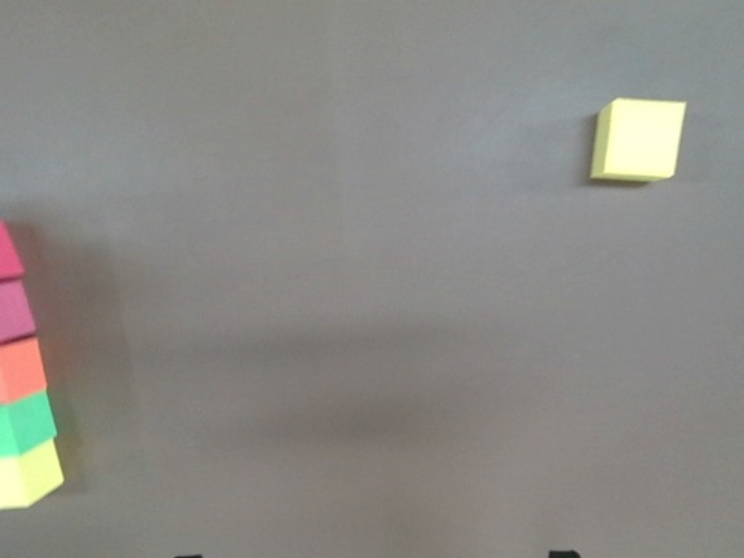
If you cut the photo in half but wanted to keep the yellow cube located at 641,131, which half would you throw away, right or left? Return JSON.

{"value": "left"}

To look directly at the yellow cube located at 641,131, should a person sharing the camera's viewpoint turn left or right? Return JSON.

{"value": "right"}

